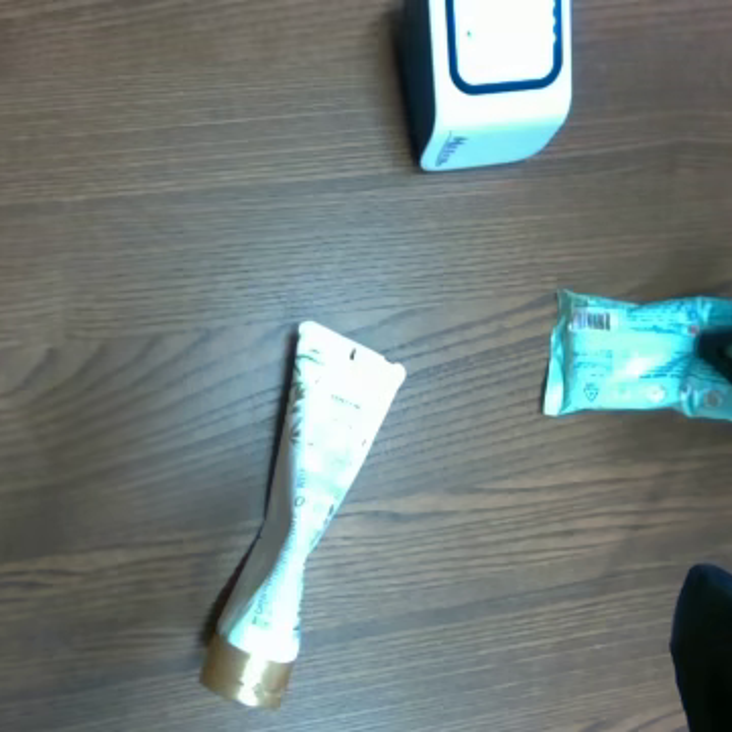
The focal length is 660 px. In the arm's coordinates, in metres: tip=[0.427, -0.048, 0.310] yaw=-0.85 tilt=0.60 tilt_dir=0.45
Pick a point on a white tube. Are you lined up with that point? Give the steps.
White tube: pixel (346, 379)
Going straight down, the gripper lands at: (223, 481)
Offset right in the picture ≈ 0.070 m
Offset up in the picture ≈ 0.062 m
Picture right, in the arm's axes = (cos(yaw), sin(yaw)) = (cos(-0.85), sin(-0.85)) = (0.660, -0.751)
Picture up, in the arm's axes = (-sin(yaw), cos(yaw)) = (0.751, 0.660)
Move = offset right × picture right + offset up × picture up = 0.070 × (0.660, -0.751) + 0.062 × (0.751, 0.660) = (0.093, -0.012) m
Goal = tip + move = (0.427, -0.048) + (0.093, -0.012) = (0.520, -0.060) m
Distance to move = √(0.093² + (-0.012)²) = 0.094 m
Lined up (within 0.02 m)? 0.094 ≥ 0.02, so no
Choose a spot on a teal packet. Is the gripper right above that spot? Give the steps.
Teal packet: pixel (627, 364)
Going straight down, the gripper lands at: (223, 481)
Offset right in the picture ≈ 0.252 m
Offset up in the picture ≈ 0.075 m
Picture right, in the arm's axes = (cos(yaw), sin(yaw)) = (cos(-0.85), sin(-0.85)) = (0.660, -0.751)
Picture up, in the arm's axes = (-sin(yaw), cos(yaw)) = (0.751, 0.660)
Move = offset right × picture right + offset up × picture up = 0.252 × (0.660, -0.751) + 0.075 × (0.751, 0.660) = (0.223, -0.140) m
Goal = tip + move = (0.427, -0.048) + (0.223, -0.140) = (0.650, -0.188) m
Distance to move = √(0.223² + (-0.140)²) = 0.263 m
Lined up (within 0.02 m)? 0.263 ≥ 0.02, so no
